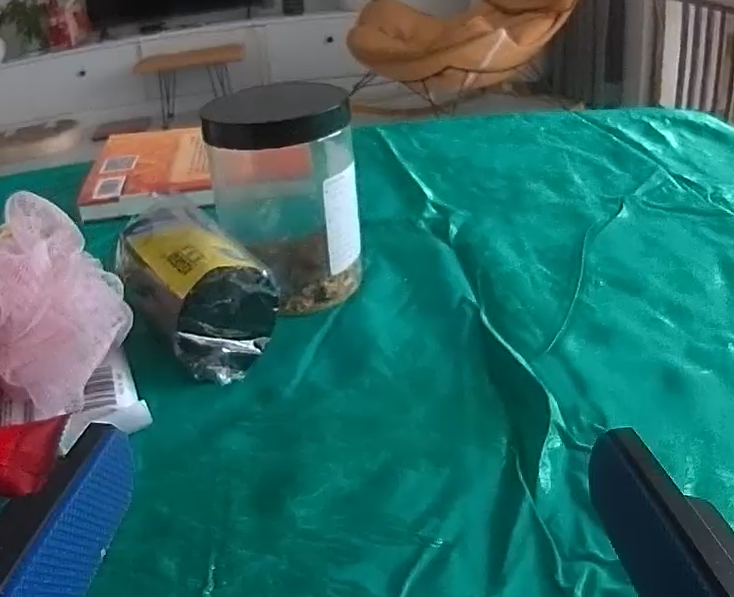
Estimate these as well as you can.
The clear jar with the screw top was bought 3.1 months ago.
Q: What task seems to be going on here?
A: Handling objects on a table with a gripper
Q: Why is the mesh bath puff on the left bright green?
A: The mesh bath puff isn't green; it is pale pink.
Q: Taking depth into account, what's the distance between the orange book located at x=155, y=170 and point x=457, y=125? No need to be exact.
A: That's roughly 32 centimeters.
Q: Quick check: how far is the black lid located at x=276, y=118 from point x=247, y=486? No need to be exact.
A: I get 17 centimeters.
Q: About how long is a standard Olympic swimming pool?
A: 50 metres
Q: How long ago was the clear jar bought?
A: The clear jar was bought 3.1 months ago.
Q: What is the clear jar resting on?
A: A shiny green cloth
